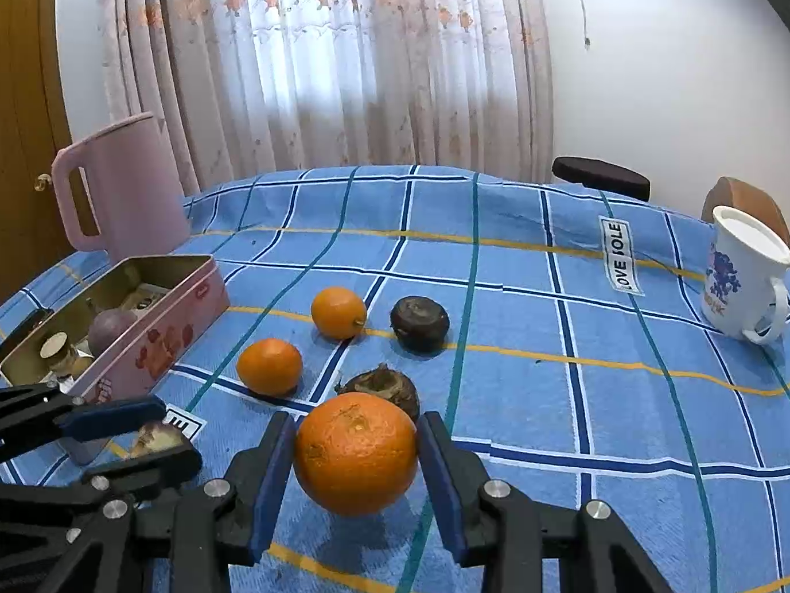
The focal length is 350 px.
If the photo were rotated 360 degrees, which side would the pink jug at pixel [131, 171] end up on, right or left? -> left
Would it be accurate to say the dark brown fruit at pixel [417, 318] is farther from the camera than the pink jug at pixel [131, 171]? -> no
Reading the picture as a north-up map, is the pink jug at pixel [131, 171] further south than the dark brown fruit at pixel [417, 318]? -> no
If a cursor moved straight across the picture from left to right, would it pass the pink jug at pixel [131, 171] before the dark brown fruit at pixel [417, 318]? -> yes
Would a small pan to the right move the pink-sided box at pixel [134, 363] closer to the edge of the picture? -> yes
